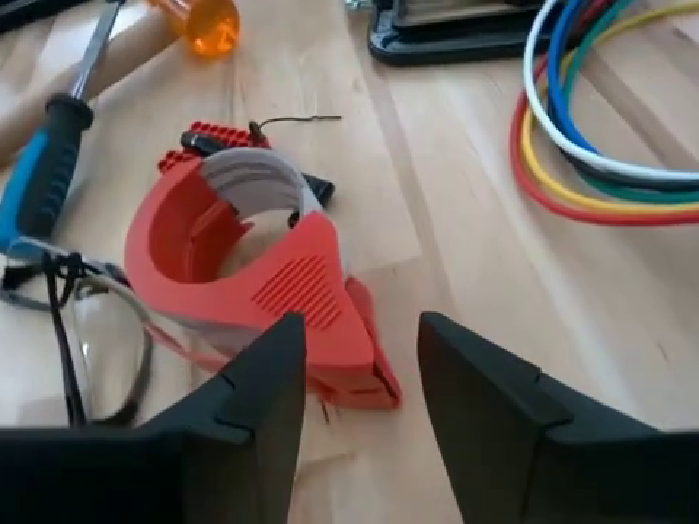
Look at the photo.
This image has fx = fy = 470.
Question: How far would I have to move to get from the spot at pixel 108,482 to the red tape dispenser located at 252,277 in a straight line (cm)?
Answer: 14.0cm.

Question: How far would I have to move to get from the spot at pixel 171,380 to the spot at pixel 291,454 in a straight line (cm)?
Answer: 16.1cm.

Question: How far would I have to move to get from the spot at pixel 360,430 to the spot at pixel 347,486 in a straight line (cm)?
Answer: 2.2cm.

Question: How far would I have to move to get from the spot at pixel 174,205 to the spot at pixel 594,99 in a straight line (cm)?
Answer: 23.0cm.

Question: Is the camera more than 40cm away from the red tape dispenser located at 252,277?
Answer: Nope.

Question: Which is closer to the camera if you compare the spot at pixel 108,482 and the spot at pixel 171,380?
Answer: The spot at pixel 108,482.

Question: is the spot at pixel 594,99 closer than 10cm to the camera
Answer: Nope.

